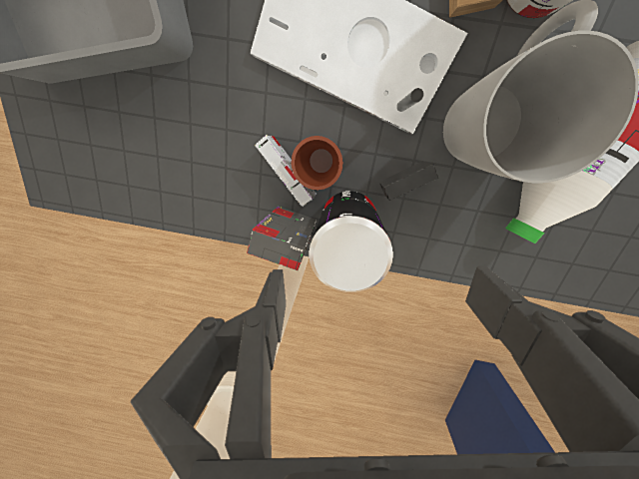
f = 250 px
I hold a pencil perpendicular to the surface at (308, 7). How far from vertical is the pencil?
0 deg
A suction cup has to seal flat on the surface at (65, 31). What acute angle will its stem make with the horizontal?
90 deg
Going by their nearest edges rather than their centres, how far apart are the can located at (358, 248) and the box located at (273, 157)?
1.6 centimeters
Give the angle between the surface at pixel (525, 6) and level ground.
90 deg
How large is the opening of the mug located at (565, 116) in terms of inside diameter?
8.7 centimeters
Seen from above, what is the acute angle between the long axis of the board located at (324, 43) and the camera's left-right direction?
24 deg
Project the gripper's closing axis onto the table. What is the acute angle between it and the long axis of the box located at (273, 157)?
54 deg
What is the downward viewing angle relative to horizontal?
69 deg
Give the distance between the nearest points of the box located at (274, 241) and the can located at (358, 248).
0.7 centimeters
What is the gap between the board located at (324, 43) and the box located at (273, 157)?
6.3 centimeters
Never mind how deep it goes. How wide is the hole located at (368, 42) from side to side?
4.0 centimeters
